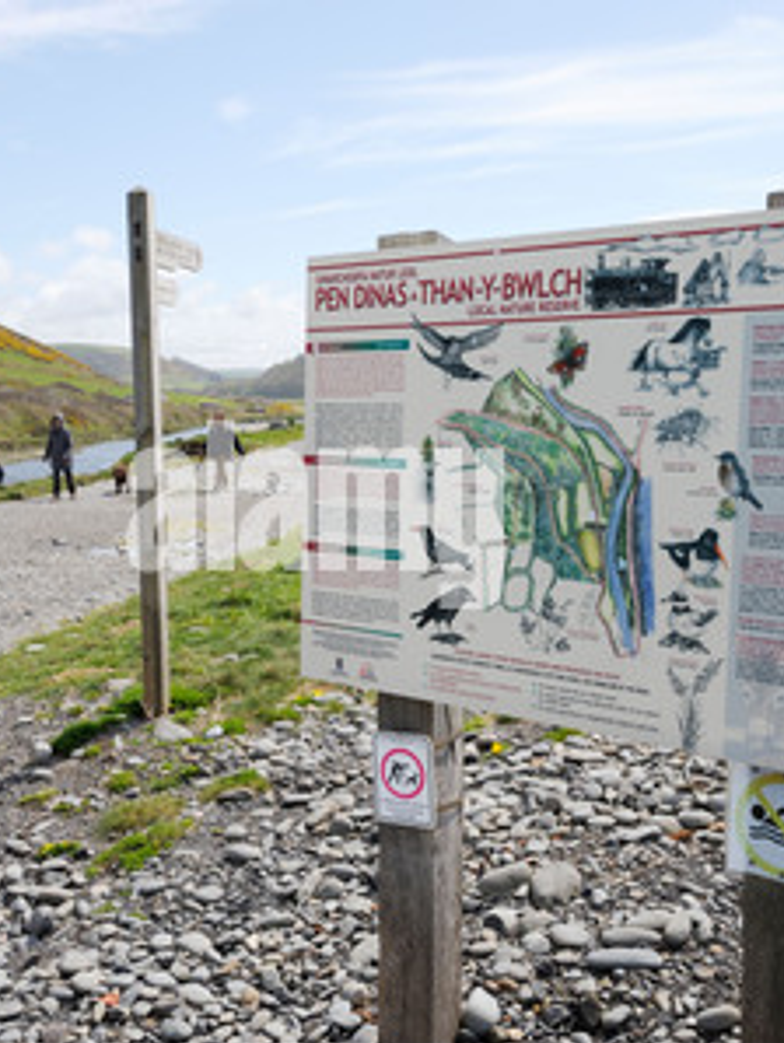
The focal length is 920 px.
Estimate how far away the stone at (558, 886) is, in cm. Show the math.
Edge pixels: (529, 883), (582, 883)
Physical size ≈ 31.5 cm
Size in pixels = 582 - 529 = 53 px
Distance from the camera = focal length · physical size / size in pixels = 920 · 31.5 / 53 = 546.8 cm
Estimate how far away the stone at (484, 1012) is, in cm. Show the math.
Edge pixels: (481, 987), (481, 1038)
Physical size ≈ 25.2 cm
Size in pixels = 1038 - 987 = 51 px
Distance from the camera = focal length · physical size / size in pixels = 920 · 25.2 / 51 = 454.6 cm
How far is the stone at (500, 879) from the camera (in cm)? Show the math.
Edge pixels: (476, 887), (532, 873)
Physical size ≈ 34.6 cm
Size in pixels = √((532 - 476)² + (887 - 873)²) = 58 px
Distance from the camera = focal length · physical size / size in pixels = 920 · 34.6 / 58 = 548.8 cm
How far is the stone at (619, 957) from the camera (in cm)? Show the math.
Edge pixels: (584, 960), (662, 958)
Physical size ≈ 40.4 cm
Size in pixels = √((662 - 584)² + (960 - 958)²) = 78 px
Distance from the camera = focal length · physical size / size in pixels = 920 · 40.4 / 78 = 476.5 cm
